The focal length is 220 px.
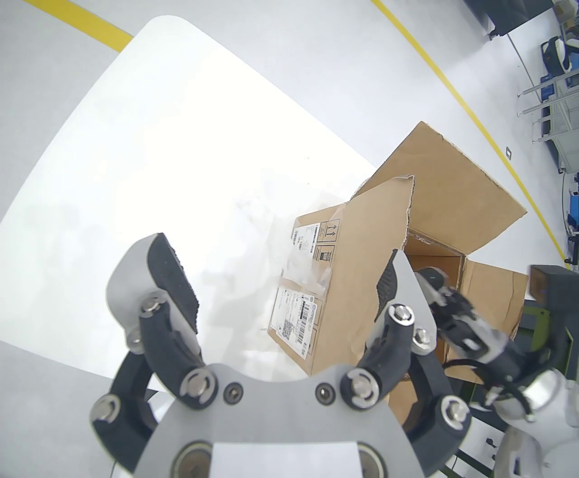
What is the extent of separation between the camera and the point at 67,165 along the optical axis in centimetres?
29.9

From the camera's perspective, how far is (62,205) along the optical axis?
0.974ft

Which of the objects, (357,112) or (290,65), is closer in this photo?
(290,65)

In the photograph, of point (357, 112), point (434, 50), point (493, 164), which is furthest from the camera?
point (493, 164)

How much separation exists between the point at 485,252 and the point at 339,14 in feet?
7.068

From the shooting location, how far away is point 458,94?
1.755m

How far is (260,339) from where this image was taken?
40.9cm

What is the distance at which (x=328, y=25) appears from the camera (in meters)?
1.228

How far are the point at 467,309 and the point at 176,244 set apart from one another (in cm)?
41.7

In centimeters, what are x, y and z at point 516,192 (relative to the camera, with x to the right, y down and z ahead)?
(261.4, -54.0, 221.4)

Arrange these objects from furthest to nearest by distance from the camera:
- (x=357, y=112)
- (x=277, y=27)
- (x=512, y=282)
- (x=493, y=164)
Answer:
1. (x=493, y=164)
2. (x=357, y=112)
3. (x=277, y=27)
4. (x=512, y=282)

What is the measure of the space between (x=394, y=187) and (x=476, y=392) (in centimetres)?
140.0

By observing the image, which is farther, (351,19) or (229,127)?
(351,19)

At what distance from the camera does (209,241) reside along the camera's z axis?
379 millimetres

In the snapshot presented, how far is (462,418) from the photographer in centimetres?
6.0

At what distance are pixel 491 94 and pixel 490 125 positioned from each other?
381 millimetres

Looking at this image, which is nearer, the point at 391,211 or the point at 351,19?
the point at 391,211

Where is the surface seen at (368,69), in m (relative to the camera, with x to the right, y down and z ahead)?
(0.563, -1.109, 1.348)

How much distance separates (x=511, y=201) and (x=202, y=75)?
0.557m

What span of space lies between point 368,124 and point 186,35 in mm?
1262

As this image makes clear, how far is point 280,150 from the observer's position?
0.435 meters

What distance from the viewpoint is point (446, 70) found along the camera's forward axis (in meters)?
1.698

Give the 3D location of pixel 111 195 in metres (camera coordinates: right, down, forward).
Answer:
(-0.263, -0.069, 0.322)
